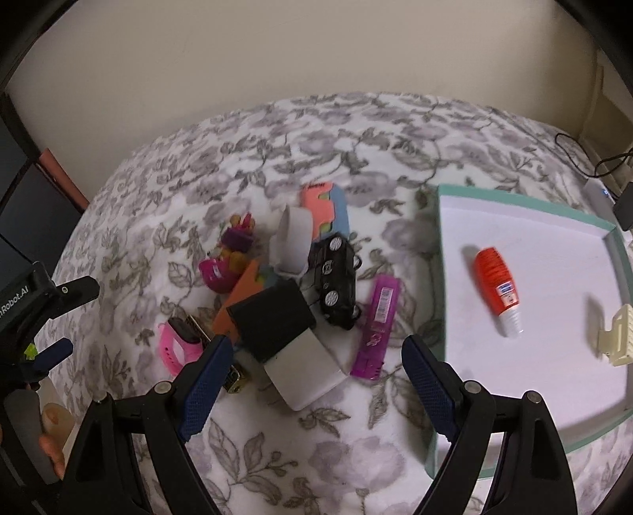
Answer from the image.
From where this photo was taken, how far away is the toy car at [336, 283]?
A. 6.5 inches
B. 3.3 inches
A.

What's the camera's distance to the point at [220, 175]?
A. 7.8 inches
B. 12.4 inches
B.

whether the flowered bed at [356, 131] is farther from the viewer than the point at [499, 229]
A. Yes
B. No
A.

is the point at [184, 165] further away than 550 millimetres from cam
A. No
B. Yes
A.

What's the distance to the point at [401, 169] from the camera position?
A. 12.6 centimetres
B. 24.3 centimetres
B.

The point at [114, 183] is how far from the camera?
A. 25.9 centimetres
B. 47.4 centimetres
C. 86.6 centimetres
B.

